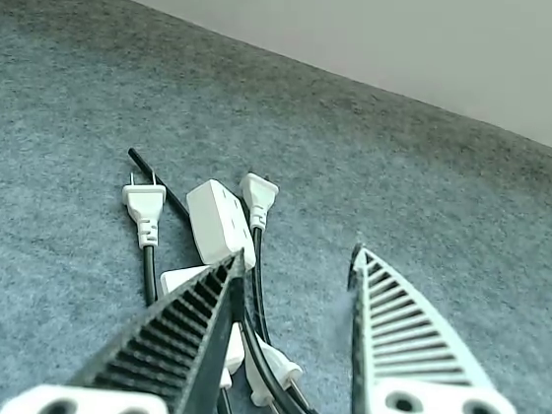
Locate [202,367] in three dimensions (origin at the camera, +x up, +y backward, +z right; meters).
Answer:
(-0.034, -0.095, -0.016)

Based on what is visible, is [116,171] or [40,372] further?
[116,171]

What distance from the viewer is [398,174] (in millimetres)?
343

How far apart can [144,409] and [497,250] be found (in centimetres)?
29.6

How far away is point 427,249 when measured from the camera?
0.958ft

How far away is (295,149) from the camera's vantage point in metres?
0.329

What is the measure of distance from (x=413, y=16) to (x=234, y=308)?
35.0 centimetres

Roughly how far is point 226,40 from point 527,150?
1.000 feet

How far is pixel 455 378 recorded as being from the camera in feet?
0.276

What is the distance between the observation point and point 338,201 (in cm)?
30.1

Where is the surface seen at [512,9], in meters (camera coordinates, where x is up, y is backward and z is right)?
(0.164, -0.372, 0.195)

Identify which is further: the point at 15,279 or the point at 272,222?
the point at 272,222

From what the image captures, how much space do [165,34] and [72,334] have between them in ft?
0.955

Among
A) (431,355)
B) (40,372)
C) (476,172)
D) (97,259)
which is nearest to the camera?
(431,355)

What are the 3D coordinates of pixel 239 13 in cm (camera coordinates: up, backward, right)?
(18.0, -41.3, -3.4)

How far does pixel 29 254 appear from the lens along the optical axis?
0.208 meters

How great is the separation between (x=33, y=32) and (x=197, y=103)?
0.139 m

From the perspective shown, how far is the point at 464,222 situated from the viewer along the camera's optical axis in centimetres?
32.5

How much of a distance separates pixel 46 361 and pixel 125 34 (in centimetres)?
28.8

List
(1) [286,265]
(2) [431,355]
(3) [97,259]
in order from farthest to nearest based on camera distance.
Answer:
(1) [286,265]
(3) [97,259]
(2) [431,355]

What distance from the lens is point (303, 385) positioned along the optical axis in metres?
0.201

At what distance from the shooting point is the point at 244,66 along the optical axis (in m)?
0.392

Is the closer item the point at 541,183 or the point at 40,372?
the point at 40,372
